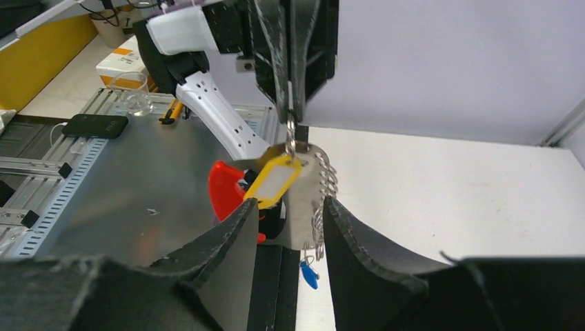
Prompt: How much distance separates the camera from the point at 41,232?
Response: ~58.0 cm.

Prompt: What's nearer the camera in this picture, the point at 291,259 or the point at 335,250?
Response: The point at 335,250.

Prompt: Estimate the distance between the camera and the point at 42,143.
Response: ~167.6 cm.

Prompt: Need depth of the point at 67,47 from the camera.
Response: ~211.2 cm.

